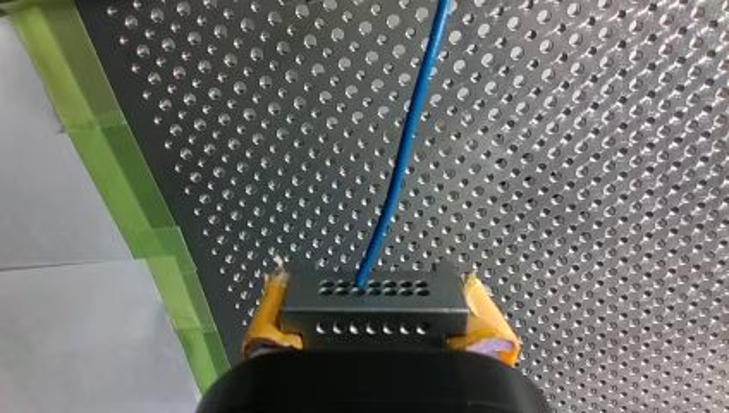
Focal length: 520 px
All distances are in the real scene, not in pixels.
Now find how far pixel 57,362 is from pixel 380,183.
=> 394mm
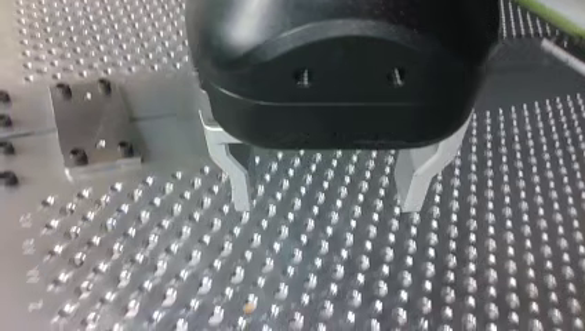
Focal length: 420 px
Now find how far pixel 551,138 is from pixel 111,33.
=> 449mm
